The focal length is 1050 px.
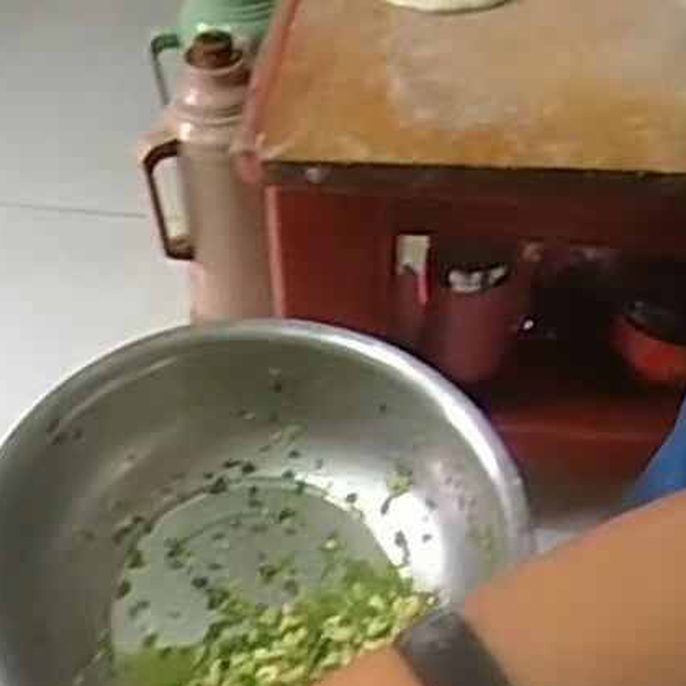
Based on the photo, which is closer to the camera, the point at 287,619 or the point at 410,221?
the point at 287,619

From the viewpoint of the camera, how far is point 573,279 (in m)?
0.946

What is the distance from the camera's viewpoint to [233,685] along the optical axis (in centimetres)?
62.7

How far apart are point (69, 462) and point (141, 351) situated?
0.091 meters

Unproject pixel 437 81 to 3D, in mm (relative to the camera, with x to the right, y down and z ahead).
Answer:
(63, -174, 715)

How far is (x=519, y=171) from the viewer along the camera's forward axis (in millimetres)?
660

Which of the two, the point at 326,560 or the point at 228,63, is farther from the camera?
the point at 228,63

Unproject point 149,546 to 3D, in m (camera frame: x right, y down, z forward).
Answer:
(-0.136, 0.142, 0.725)

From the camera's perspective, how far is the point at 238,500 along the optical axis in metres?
0.754

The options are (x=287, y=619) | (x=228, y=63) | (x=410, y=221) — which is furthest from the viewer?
(x=228, y=63)

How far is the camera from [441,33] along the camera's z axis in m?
0.772

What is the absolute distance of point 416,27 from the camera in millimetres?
782

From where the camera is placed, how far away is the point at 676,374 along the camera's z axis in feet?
3.008

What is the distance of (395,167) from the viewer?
26.40 inches

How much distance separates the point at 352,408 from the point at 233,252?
0.462m

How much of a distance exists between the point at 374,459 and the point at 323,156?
220 mm

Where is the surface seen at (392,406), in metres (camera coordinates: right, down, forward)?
(0.034, 0.045, 0.733)

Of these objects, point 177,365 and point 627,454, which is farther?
point 627,454

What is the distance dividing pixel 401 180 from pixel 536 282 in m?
0.325

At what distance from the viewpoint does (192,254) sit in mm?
1171

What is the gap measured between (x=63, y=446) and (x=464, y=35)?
0.405 m

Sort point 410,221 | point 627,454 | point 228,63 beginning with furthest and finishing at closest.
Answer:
point 228,63
point 627,454
point 410,221

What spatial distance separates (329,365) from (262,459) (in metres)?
0.092
